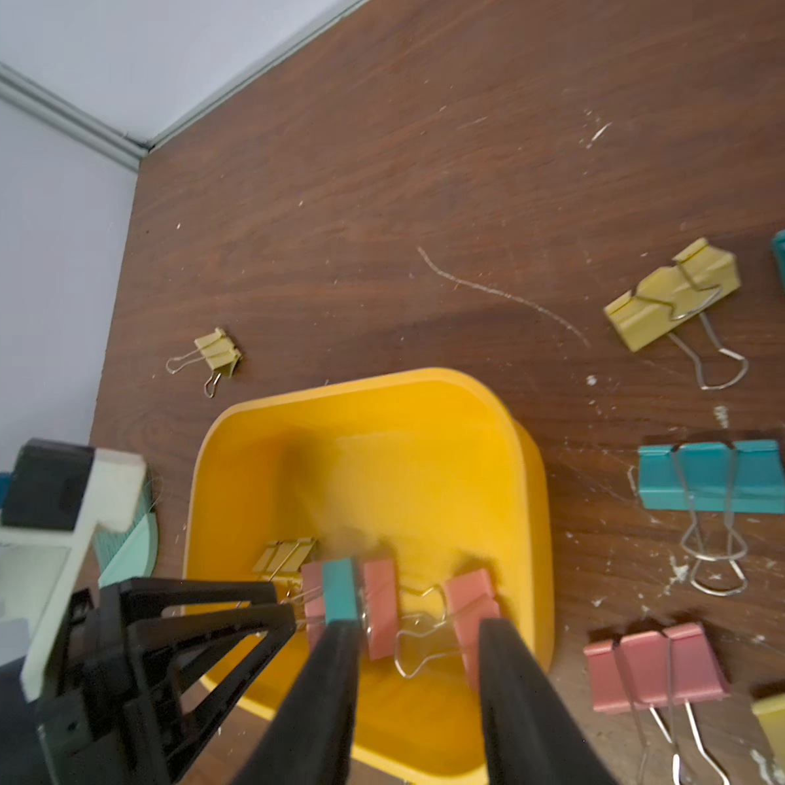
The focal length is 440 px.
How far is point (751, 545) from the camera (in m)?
0.18
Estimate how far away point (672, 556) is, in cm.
19.8
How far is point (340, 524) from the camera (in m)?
0.31
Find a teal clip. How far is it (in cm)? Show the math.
Position in the image: (759, 488)
Edge pixels: (713, 442), (713, 511)
Apparent size = 511 − 442 = 69 px
True size ≈ 2.8 cm
Depth = focal length × true size / apparent size = 440 × 2.8 / 69 = 17.9 cm
